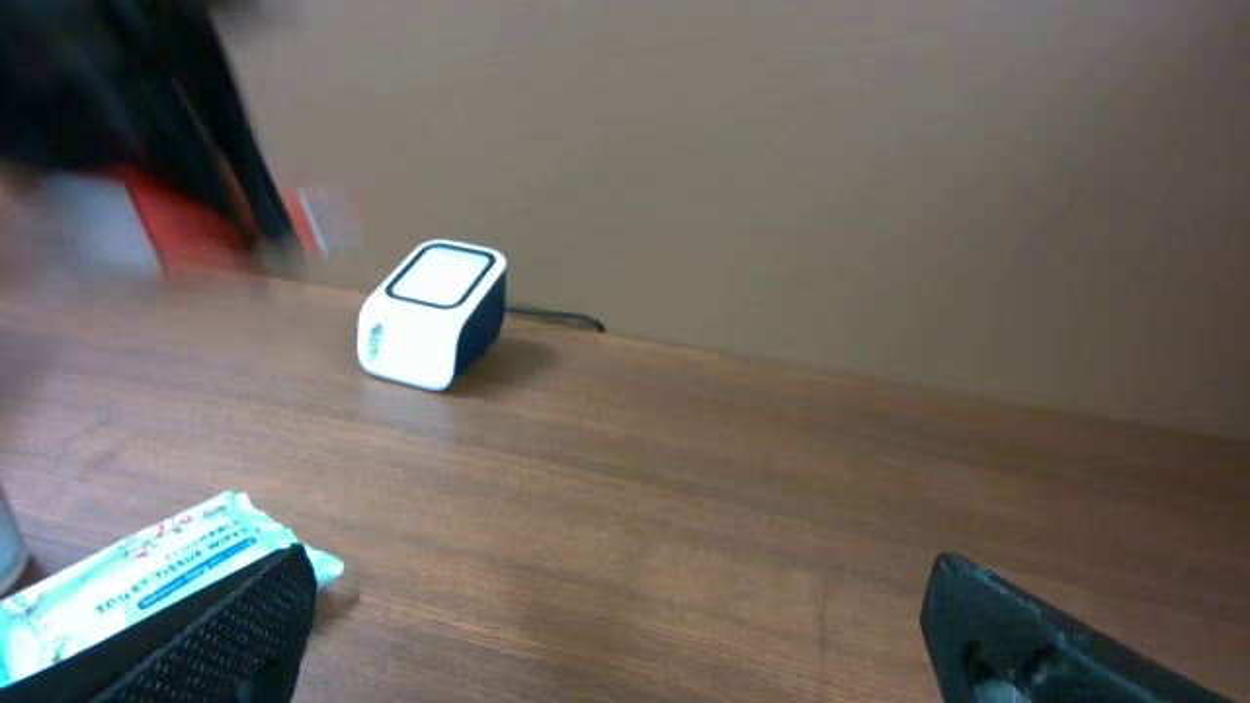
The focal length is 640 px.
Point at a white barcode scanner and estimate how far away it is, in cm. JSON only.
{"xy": [432, 313], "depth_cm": 49.5}
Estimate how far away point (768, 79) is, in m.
0.53
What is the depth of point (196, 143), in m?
0.19
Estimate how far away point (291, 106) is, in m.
0.62
